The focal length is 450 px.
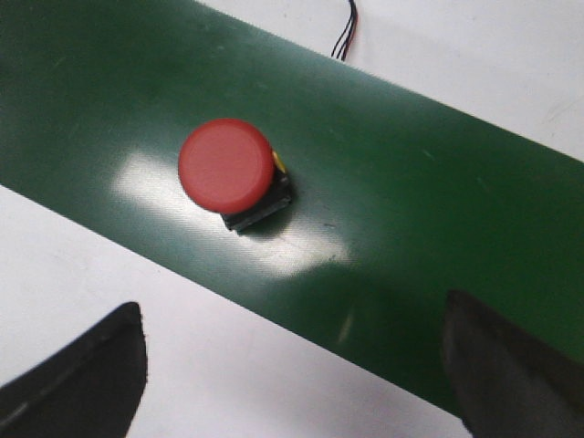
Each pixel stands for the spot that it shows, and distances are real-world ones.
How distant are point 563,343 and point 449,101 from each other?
16.7 centimetres

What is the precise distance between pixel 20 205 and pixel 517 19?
378 mm

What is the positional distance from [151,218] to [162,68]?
8.6 centimetres

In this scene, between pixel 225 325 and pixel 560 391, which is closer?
pixel 560 391

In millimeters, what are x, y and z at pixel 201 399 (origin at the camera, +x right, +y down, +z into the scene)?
(-58, 127, 300)

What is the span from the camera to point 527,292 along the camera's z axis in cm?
23.0

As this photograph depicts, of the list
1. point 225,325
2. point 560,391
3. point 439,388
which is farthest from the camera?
point 225,325

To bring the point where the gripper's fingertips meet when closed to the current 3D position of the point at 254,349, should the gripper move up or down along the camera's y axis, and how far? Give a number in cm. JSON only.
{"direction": "down", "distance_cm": 6.3}

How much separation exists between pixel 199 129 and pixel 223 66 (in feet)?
0.315

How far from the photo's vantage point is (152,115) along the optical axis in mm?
254

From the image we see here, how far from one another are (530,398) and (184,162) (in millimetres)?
134

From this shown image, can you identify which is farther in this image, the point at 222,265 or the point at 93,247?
the point at 93,247

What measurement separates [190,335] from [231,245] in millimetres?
99

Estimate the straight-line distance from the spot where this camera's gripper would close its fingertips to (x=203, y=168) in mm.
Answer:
81

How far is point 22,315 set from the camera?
0.314 metres

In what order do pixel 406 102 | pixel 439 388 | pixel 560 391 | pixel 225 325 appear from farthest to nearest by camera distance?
pixel 225 325, pixel 406 102, pixel 439 388, pixel 560 391

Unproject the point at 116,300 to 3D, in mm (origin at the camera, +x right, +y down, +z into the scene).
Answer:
(-119, 64, 312)

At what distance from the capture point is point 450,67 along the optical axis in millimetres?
316

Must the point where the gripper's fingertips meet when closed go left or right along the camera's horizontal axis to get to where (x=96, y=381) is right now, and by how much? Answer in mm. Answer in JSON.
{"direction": "left", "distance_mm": 40}

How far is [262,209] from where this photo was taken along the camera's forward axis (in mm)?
215

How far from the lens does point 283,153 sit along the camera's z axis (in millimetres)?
247

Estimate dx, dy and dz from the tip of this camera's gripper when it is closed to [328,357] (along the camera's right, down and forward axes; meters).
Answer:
(0.023, 0.067, 0.183)

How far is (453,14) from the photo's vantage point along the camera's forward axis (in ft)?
1.061

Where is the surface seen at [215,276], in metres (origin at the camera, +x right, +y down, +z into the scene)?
(-0.039, 0.036, 0.240)

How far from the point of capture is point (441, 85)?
31.4 cm

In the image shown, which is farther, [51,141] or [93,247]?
[93,247]

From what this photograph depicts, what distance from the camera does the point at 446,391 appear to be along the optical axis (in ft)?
0.741
